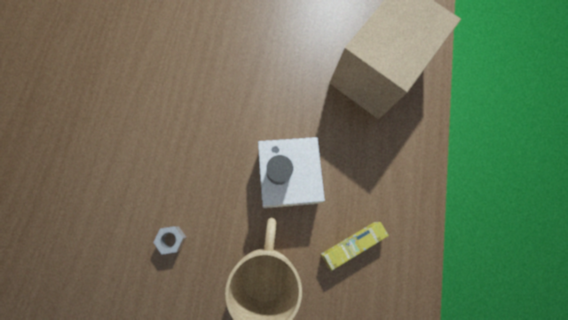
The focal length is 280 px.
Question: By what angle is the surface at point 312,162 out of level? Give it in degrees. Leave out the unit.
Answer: 0

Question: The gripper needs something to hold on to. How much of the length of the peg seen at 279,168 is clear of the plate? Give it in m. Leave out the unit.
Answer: 0.029

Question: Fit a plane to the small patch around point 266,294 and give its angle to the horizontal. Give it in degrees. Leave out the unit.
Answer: 0

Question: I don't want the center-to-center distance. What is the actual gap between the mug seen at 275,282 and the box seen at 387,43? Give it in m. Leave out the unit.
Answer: 0.220

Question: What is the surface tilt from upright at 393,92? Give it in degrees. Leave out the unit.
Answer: 0

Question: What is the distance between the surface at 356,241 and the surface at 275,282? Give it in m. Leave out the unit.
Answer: 0.119

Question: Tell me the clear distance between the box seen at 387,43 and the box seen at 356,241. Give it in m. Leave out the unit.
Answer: 0.156

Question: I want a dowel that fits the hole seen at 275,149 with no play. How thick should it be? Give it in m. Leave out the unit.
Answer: 0.011

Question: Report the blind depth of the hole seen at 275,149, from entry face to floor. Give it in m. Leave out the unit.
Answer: 0.006

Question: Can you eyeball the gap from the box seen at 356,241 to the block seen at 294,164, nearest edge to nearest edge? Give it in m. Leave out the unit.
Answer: 0.061

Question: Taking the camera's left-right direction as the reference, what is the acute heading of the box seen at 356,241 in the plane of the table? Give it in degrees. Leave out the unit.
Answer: 29

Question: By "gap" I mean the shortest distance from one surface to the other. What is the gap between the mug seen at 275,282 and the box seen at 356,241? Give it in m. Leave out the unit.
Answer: 0.045

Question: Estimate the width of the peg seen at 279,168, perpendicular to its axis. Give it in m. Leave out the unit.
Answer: 0.033

